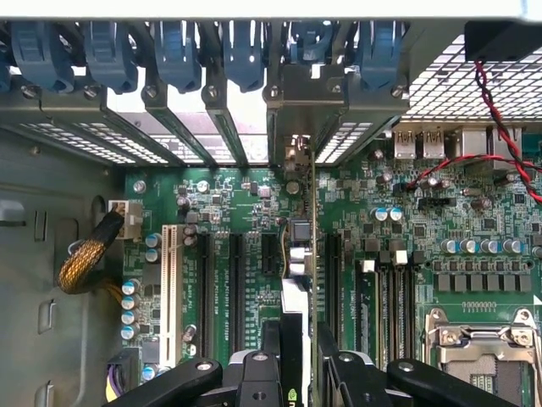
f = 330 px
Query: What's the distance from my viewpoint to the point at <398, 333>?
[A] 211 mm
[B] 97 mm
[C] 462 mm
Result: A
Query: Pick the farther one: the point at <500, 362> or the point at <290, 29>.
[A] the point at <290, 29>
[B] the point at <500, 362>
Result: B
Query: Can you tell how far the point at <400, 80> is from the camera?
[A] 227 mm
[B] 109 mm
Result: B
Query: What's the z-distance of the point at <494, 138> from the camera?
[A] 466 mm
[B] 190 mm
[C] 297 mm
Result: B
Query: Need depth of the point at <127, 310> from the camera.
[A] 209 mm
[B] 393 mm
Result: A
